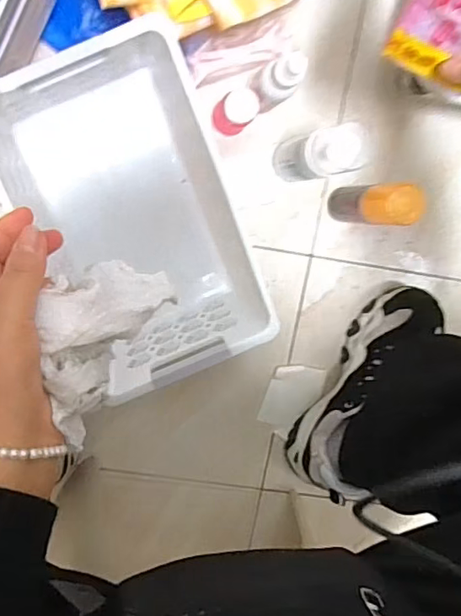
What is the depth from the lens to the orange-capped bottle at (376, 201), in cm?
54.4
